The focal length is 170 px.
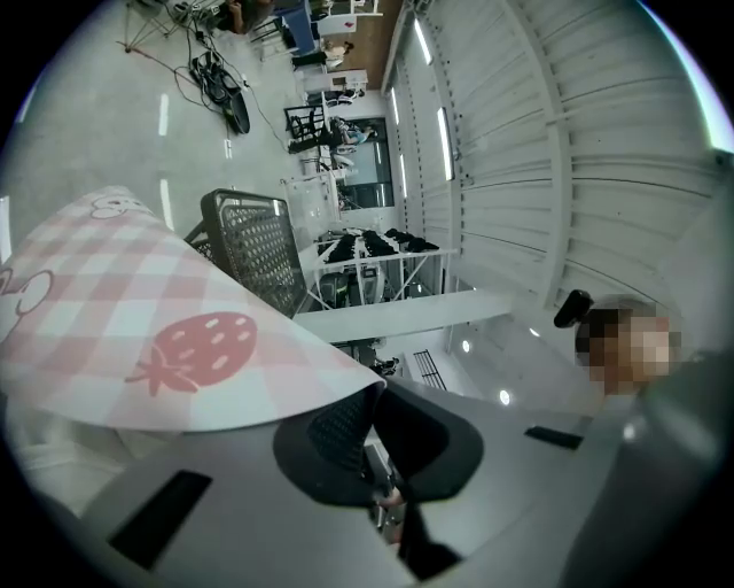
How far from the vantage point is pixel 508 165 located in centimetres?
132.0

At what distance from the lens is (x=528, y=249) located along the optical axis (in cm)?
141.3

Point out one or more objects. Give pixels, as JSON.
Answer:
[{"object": "lattice table", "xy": [254, 247]}, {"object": "cloth", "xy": [148, 346]}]

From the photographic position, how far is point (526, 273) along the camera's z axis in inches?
58.04
